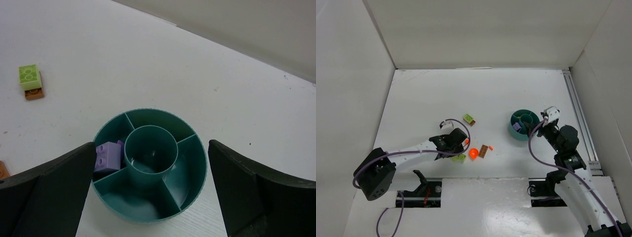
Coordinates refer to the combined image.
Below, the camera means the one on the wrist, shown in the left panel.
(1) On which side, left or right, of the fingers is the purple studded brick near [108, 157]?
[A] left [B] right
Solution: [A] left
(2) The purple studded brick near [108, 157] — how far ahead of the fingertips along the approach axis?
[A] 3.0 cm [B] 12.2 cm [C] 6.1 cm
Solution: [A] 3.0 cm
